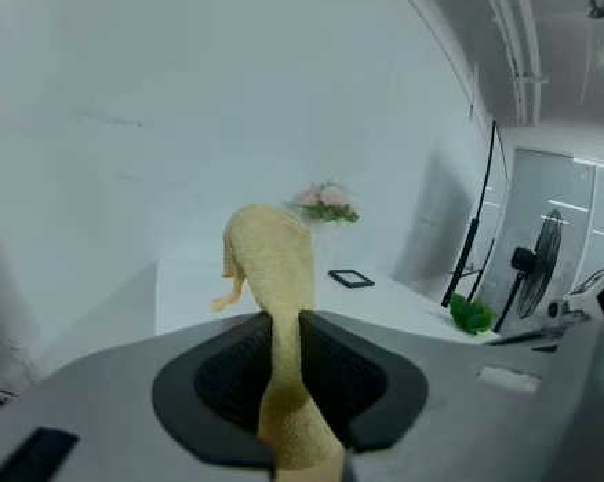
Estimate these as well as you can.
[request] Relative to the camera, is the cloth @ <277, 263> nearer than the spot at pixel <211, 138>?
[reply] Yes.
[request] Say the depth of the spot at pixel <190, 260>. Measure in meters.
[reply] 0.515m.
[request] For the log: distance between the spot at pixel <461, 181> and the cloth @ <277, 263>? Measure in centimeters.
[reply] 202.3cm.
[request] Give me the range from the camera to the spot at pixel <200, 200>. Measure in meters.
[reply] 0.475m.
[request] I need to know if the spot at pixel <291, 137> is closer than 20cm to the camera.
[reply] No.
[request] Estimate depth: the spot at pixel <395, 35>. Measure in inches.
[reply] 24.9in.
